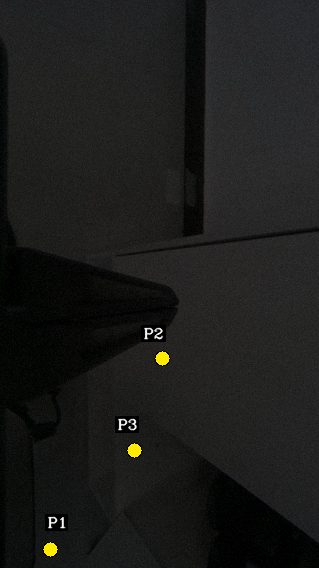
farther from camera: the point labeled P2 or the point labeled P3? the point labeled P3
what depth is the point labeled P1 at 0.506 m
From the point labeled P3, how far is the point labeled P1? 0.262 m
